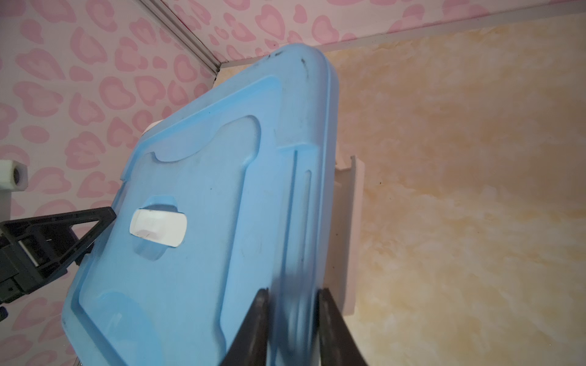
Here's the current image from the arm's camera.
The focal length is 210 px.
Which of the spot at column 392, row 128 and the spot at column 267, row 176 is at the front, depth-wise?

Of the spot at column 392, row 128 and the spot at column 267, row 176, the shallower in depth is the spot at column 267, row 176.

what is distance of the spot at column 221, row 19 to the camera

The z-distance from the camera to the spot at column 221, row 19 is 19.6 inches.

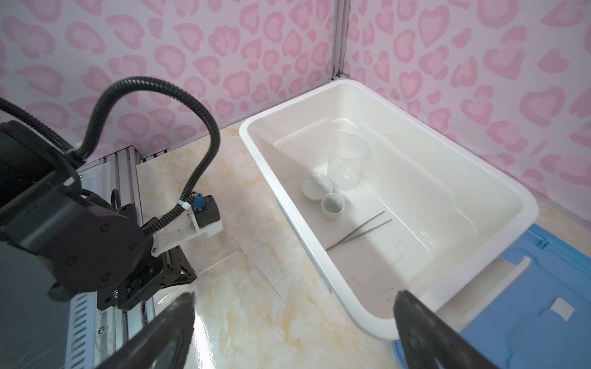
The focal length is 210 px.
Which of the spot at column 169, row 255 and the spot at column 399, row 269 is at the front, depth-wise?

Of the spot at column 169, row 255 and the spot at column 399, row 269, the shallower in depth is the spot at column 169, row 255.

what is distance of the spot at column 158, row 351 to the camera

The z-distance from the camera to the spot at column 158, row 351 is 2.7 inches.

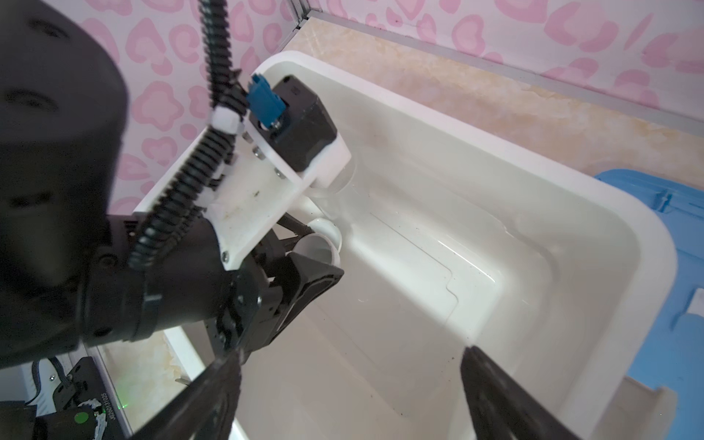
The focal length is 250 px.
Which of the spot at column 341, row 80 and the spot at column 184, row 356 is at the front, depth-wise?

Of the spot at column 341, row 80 and the spot at column 184, row 356, the shallower in depth is the spot at column 184, row 356.

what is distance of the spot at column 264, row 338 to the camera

The z-distance from the camera to the spot at column 264, row 338 is 6.0 inches.

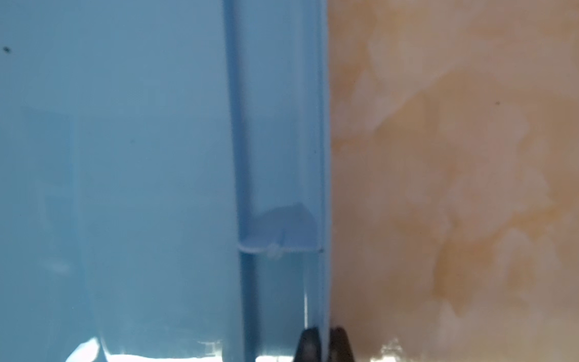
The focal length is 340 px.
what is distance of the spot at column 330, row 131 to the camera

The z-distance from the camera to the spot at column 330, row 131 is 3.5 inches.

